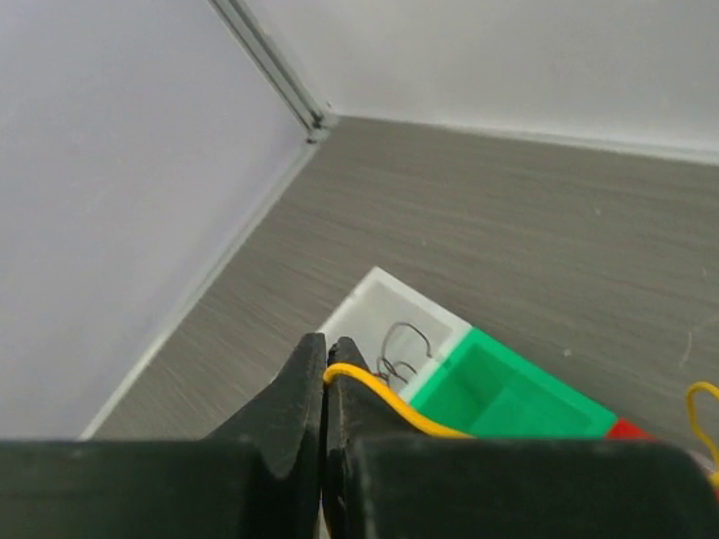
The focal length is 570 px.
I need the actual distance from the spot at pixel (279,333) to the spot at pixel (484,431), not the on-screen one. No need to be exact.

The distance is about 0.27 m.

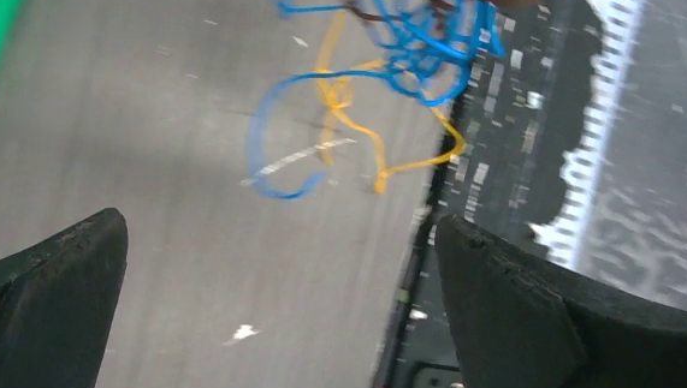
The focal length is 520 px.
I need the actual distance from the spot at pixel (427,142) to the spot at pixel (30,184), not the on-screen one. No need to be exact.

The distance is about 0.25 m.

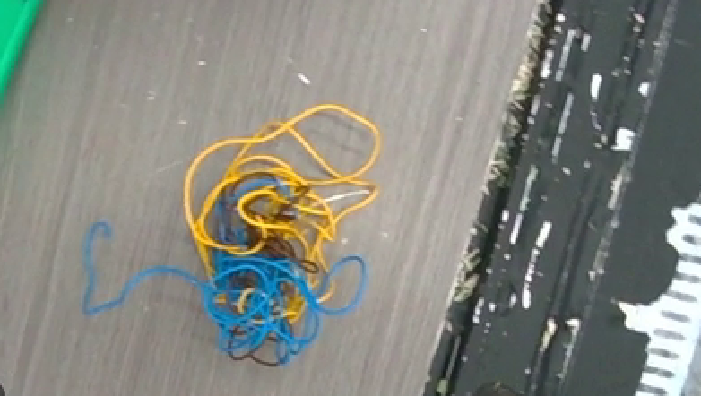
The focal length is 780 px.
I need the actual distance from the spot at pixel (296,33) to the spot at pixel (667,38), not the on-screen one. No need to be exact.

The distance is about 0.21 m.

